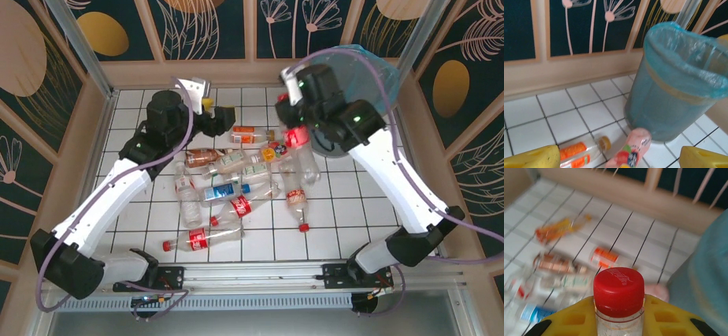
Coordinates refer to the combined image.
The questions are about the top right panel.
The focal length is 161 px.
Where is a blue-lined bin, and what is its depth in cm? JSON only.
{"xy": [683, 81], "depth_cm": 32.0}
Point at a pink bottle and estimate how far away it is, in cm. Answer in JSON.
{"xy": [628, 157], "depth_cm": 38.8}
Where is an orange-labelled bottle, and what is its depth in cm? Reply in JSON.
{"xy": [575, 157], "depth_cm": 36.3}
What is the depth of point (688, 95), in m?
0.33
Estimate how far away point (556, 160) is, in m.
0.09
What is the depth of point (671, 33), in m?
0.48
